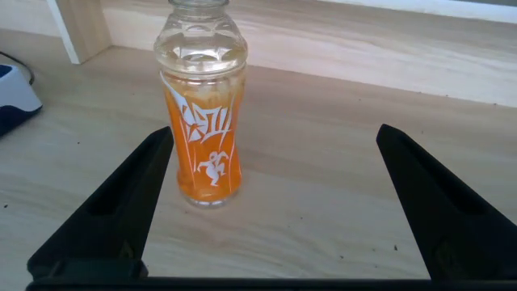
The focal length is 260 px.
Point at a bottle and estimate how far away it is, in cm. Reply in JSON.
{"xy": [199, 45], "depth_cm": 17.9}
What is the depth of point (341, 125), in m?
0.372
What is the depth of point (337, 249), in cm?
24.0
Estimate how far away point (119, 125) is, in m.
0.342
